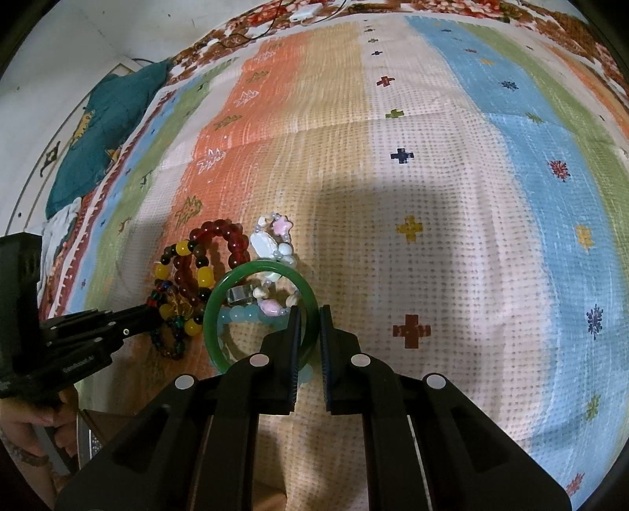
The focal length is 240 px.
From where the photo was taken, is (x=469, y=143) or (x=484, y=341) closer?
(x=484, y=341)

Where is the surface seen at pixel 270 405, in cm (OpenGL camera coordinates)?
(-1.3, -4.5, -6.3)

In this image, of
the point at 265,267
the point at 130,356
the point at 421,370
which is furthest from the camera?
the point at 130,356

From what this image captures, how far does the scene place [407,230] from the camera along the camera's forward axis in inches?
5.19

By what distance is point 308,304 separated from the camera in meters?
0.121

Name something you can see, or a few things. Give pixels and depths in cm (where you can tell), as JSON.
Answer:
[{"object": "striped patterned cloth", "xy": [433, 176], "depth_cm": 13.8}, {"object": "blue beads", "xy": [240, 316], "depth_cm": 14.2}, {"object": "teal cushion", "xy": [106, 129]}, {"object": "green bangle", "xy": [259, 267]}]

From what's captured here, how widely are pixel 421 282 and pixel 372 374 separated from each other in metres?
0.066

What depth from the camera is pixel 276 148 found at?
0.654ft

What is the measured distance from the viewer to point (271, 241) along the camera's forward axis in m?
0.147

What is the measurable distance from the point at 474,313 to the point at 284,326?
0.103m

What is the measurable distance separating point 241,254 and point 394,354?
0.114m

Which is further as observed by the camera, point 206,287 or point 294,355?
point 206,287

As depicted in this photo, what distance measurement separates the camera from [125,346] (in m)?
0.170

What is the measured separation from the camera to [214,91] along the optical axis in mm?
332

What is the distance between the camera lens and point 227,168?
21.2 centimetres

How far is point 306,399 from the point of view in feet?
0.369

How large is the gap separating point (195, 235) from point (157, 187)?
15.2 centimetres

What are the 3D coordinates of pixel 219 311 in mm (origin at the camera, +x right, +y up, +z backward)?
(-58, -34, -139)
